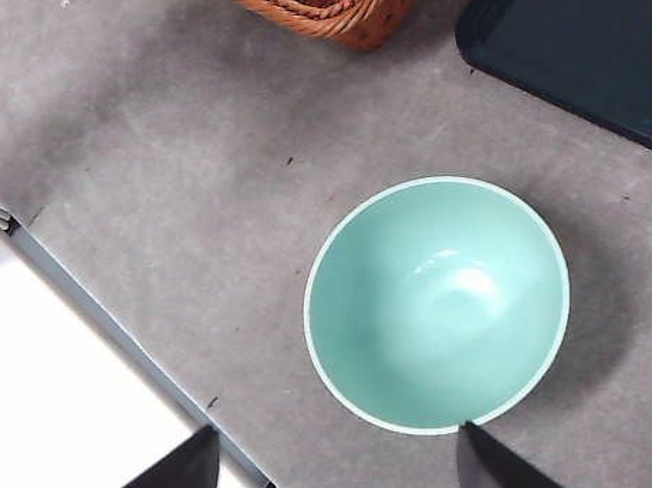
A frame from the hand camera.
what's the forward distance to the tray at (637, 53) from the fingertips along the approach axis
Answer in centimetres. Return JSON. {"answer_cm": 25.4}
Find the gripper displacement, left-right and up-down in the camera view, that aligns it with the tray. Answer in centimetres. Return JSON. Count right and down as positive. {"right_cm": 15.7, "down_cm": -6.7}
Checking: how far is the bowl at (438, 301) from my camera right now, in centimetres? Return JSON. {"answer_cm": 33.6}
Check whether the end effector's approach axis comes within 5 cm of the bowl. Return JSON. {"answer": false}
